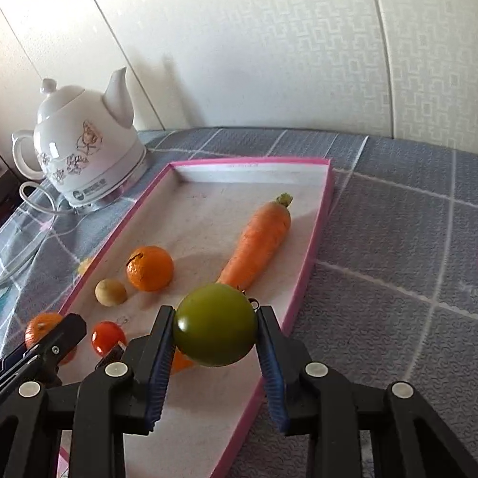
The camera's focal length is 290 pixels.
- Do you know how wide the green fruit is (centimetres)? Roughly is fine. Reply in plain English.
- The breadth of the green fruit is about 3 centimeters.
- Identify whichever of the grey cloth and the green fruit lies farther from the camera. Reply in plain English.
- Between the green fruit and the grey cloth, the one that lies farther from the camera is the grey cloth.
